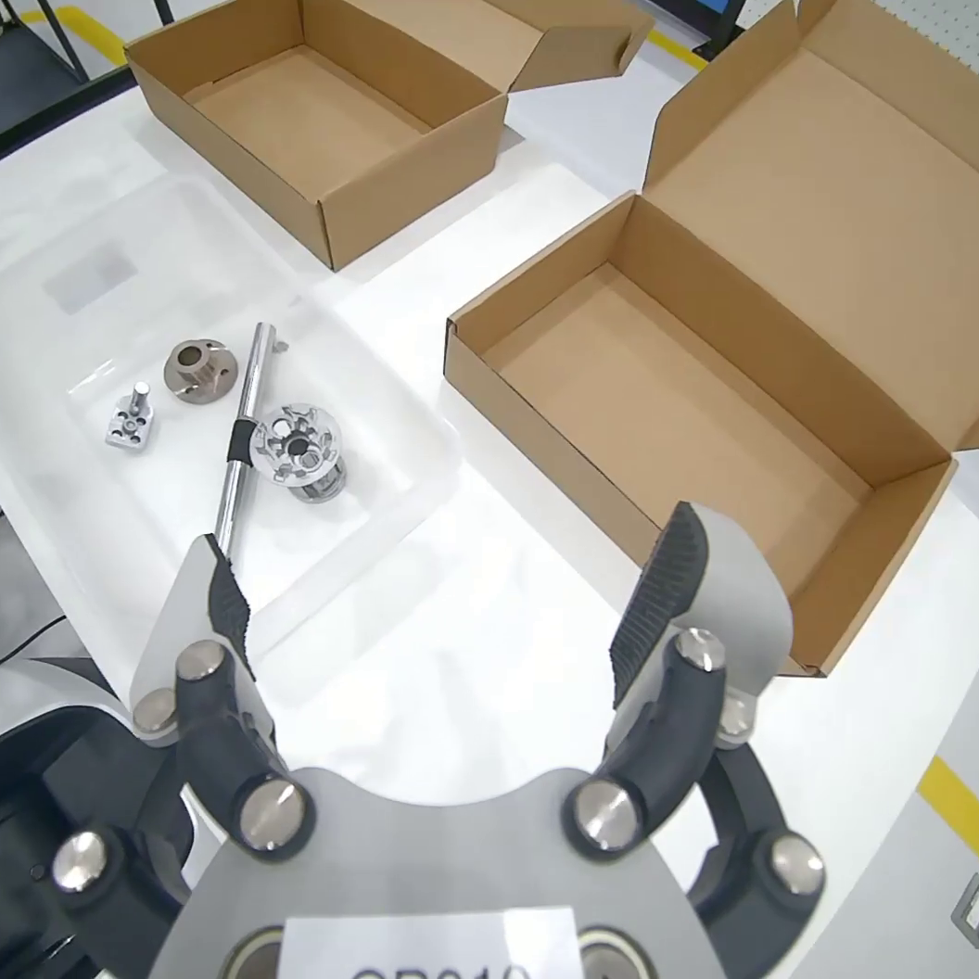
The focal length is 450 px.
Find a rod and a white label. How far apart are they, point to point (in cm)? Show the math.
Rod: at (265, 335), depth ≈ 35.3 cm
White label: at (529, 943), depth ≈ 4.7 cm
Difference across the image ≈ 24.1 cm
Depth difference = 35.3 - 4.7 = 30.6 cm
Straight-line distance = sqrt(difference across the image^2 + depth difference^2) = sqrt(24.1^2 + 30.6^2) = 39.0 cm
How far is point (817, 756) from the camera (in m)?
0.297
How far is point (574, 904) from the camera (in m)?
0.051
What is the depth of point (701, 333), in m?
0.373
